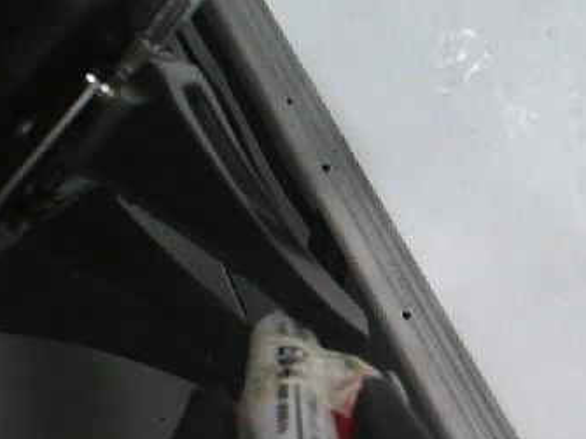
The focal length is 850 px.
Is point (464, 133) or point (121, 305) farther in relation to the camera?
point (464, 133)

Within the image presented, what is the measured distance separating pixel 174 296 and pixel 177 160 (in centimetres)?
3.3

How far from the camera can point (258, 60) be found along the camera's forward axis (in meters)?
0.32

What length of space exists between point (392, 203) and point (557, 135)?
0.186 ft

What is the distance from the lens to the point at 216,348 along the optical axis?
17.4cm

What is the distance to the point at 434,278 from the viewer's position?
0.861ft

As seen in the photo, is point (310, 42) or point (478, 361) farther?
point (310, 42)

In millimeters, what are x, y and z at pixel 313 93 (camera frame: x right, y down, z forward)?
(8, -45, 308)

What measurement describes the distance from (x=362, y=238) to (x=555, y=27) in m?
0.09

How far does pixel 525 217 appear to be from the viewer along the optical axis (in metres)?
0.25

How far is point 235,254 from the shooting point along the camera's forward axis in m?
0.16

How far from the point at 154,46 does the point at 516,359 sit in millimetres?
142

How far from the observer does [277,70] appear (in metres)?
0.32

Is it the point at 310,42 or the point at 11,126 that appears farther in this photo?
the point at 310,42

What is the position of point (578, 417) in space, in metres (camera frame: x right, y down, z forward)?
(0.075, 0.052, 0.228)

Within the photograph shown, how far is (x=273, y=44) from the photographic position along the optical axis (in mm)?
324

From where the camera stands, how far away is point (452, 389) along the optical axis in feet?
0.81

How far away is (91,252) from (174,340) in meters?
0.02

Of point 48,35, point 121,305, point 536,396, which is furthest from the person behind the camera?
point 536,396

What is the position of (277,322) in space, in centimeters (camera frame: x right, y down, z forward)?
(-0.3, 2.0, 16.7)

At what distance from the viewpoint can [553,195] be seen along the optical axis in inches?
9.60

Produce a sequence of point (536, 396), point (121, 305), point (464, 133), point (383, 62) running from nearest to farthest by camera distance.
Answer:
point (121, 305) → point (536, 396) → point (464, 133) → point (383, 62)

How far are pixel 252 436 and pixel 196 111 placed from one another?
0.261ft
